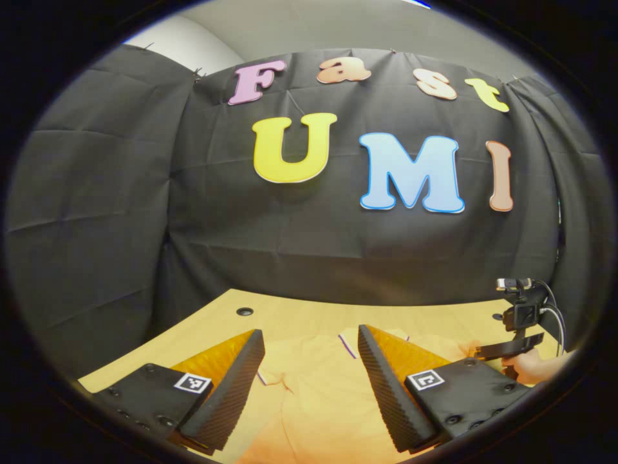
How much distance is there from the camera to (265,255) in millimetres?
791

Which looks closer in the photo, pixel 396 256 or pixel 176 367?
pixel 176 367

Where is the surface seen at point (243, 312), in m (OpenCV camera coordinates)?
(-0.225, 0.308, 0.626)

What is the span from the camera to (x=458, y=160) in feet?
1.910

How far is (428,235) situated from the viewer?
2.077 ft

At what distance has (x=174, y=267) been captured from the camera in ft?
3.039

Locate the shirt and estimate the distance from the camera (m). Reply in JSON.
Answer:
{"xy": [309, 393], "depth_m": 0.278}

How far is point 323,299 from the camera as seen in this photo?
741mm

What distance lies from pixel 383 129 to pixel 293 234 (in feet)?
1.883

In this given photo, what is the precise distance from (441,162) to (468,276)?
50.2 centimetres

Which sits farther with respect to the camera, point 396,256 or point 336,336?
point 396,256

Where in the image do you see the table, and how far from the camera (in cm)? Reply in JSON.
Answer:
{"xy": [284, 316], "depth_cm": 61.8}

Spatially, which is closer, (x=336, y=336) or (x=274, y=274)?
(x=336, y=336)

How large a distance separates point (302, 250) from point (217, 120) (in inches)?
33.95

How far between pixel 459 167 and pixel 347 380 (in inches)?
32.86

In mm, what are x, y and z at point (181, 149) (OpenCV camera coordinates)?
(-706, -522, 896)

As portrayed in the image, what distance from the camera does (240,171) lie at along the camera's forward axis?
2.654 ft

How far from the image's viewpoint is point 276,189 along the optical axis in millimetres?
768

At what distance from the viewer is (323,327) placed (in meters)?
0.557
